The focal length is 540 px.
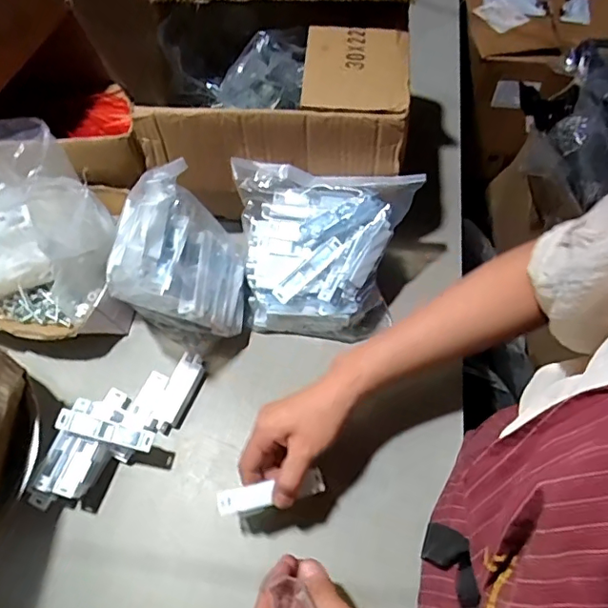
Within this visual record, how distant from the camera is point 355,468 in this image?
64.9 cm

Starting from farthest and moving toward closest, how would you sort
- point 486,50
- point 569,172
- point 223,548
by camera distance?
point 486,50
point 569,172
point 223,548

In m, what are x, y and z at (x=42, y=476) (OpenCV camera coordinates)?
(-0.255, 0.167, 0.522)

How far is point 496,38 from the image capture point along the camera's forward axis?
3.385 feet

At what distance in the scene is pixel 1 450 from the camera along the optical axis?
507 millimetres

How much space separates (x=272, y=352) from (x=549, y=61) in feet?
2.623

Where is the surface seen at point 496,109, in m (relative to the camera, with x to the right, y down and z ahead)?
(0.386, -0.390, 1.072)

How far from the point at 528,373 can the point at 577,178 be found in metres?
0.364

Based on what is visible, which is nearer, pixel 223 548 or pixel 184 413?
pixel 223 548

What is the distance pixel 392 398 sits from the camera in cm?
64.5

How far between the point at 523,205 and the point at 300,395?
2.129 ft

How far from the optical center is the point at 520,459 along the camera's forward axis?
0.324 metres

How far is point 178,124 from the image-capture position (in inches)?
22.06

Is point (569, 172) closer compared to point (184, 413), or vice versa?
point (184, 413)

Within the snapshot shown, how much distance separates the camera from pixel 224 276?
1.964 ft

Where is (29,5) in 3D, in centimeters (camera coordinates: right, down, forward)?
(-33.6, -36.6, 65.6)

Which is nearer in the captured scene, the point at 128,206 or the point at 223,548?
the point at 223,548

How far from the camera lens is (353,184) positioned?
606mm

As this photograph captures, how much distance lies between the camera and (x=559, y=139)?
0.737 m

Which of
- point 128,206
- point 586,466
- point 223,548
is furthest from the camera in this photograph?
point 128,206

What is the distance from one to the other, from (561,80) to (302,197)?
57.4 cm

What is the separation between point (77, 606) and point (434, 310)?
17.47 inches

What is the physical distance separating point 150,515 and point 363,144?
1.459 ft
